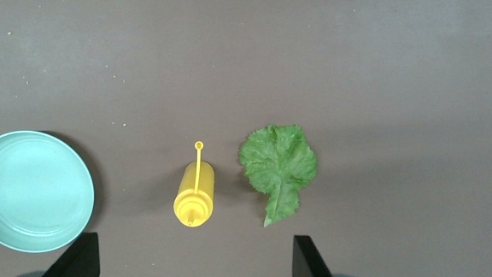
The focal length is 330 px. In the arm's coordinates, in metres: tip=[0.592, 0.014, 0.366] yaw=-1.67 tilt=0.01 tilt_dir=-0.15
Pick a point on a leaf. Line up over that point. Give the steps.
Leaf: pixel (276, 156)
Going straight down, the gripper lands at: (211, 135)
Gap right in the picture ≈ 0.102 m
Gap up in the picture ≈ -0.033 m
Picture right, in the arm's axes = (cos(yaw), sin(yaw)) = (cos(-1.67), sin(-1.67)) = (-0.099, -0.995)
Picture up, in the arm's axes = (-sin(yaw), cos(yaw)) = (0.995, -0.099)
Move = gap right × picture right + gap up × picture up = 0.102 × (-0.099, -0.995) + (-0.033) × (0.995, -0.099) = (-0.043, -0.098) m
New position = tip + move = (0.592, 0.014) + (-0.043, -0.098) = (0.549, -0.084) m
Length of the move = √((-0.043)² + (-0.098)²) = 0.107 m
Lined up to begin with (within 0.02 m)? 0.107 ≥ 0.02, so no
